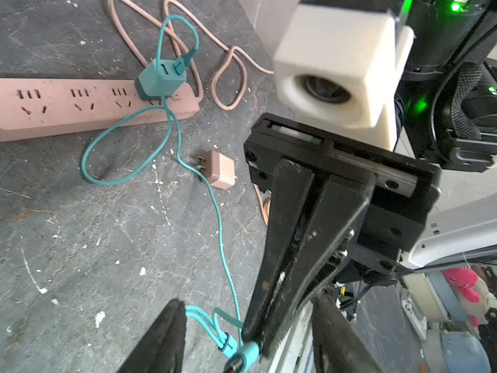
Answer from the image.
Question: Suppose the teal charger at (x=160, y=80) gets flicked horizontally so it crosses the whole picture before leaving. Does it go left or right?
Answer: Right

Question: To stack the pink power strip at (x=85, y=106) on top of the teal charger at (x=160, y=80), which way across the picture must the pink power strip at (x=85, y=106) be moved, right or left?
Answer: Right

